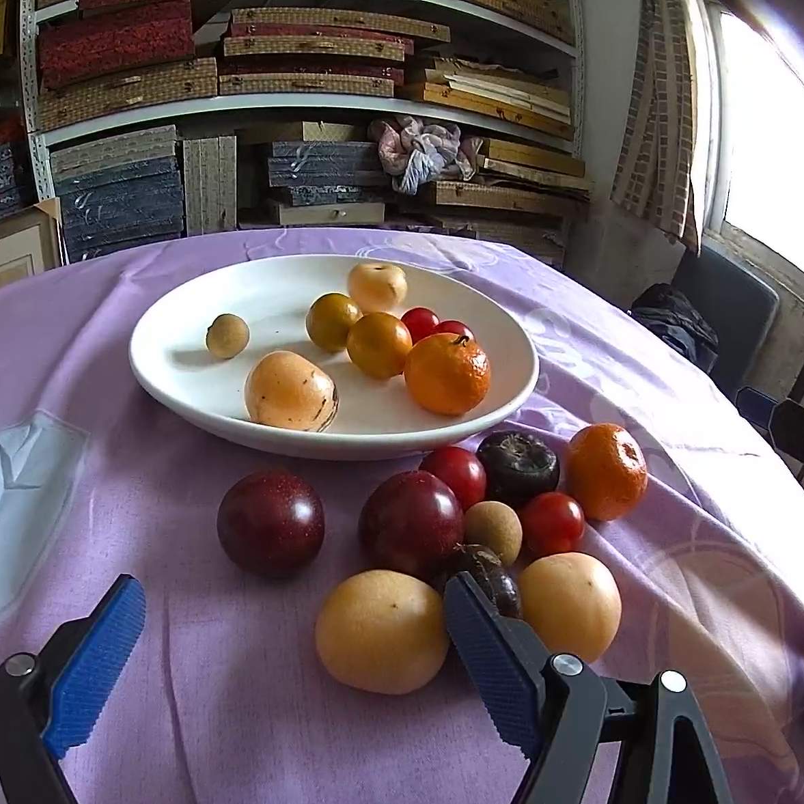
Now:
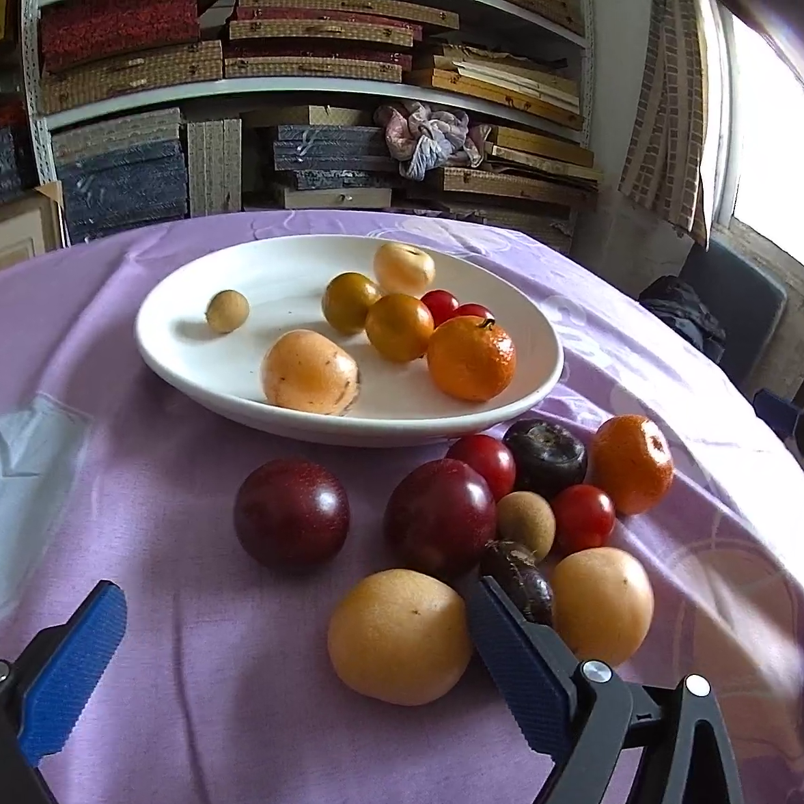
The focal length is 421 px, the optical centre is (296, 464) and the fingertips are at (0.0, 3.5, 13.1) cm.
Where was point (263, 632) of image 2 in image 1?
[247, 631]
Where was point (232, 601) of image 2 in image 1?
[218, 603]
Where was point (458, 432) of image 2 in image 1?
[431, 445]
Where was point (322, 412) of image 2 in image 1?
[300, 428]
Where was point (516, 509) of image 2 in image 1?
[482, 518]
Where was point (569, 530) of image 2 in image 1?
[538, 536]
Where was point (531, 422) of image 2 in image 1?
[504, 434]
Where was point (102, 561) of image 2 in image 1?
[97, 566]
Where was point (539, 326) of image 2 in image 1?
[516, 340]
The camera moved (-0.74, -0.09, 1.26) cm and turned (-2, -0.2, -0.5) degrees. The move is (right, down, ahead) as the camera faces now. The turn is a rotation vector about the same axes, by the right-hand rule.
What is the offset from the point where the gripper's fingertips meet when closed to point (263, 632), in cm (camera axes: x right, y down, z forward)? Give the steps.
Same point in image 1: (247, 631)
Lens distortion: small
With the camera's turn undone = (247, 631) rotated by (2, 0.2, 0.5) degrees = (248, 614)
Shift in y = 614 - 632 = -18 px
Pixels from centre = 614 - 464 = 150 px
Depth = (focal length * move down - pixels from centre * move ahead) / shift = (421 * (-0.09) - 150 * 1.26) / (-18) = (-37.89 - 189) / (-18) = -226.89 / (-18) = 12.6 cm
Right of the camera ≈ -1.0 cm
Down from the camera ≈ 5.4 cm
Offset = (right, down, depth) - fingertips = (-1.0, 5.4, 12.6) - (0.0, 3.5, 13.1) = (-1.0, 1.9, -0.5) cm
Between the fingers? maybe
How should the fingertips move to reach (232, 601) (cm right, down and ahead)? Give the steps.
Same point in image 1: (218, 603)
Lens distortion: too large to triangulate
Depth ≈ 14.3 cm
Right of the camera ≈ -2.3 cm
Down from the camera ≈ 4.9 cm
Offset = (right, down, depth) - fingertips = (-2.3, 4.9, 14.3) - (0.0, 3.5, 13.1) = (-2.3, 1.4, 1.2) cm
Between the fingers? maybe
